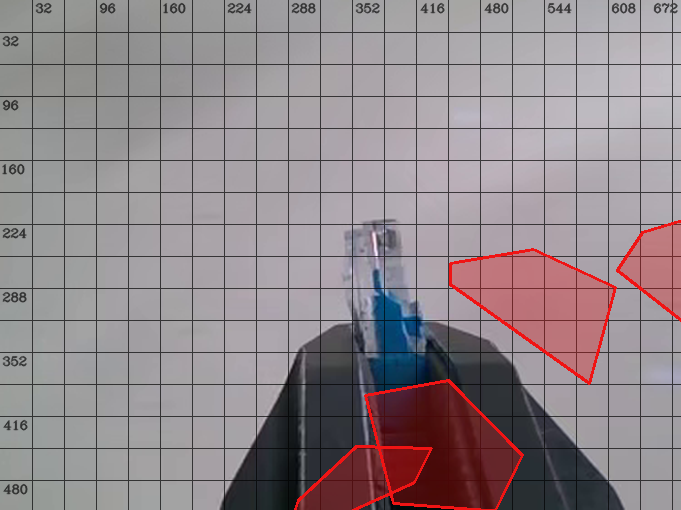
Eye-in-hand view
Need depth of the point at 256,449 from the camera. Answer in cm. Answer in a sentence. Relative to the camera, the point at 256,449 sits at a depth of 6.9 centimeters.
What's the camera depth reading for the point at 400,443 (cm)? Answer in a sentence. The distance between the lens and the point at 400,443 is 7.9 centimeters.
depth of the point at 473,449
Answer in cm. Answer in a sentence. The point at 473,449 appears at a camera distance of 6.6 centimeters.
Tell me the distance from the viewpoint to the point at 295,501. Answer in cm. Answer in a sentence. From the lens, the point at 295,501 is about 6.2 centimeters away.
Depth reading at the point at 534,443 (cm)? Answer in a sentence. From where the picture was taken, the point at 534,443 is about 6.6 centimeters away.
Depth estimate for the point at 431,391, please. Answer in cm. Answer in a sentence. The distance between the lens and the point at 431,391 is 8.0 centimeters.
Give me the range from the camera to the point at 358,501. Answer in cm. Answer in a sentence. Relative to the camera, the point at 358,501 sits at a depth of 6.0 centimeters.
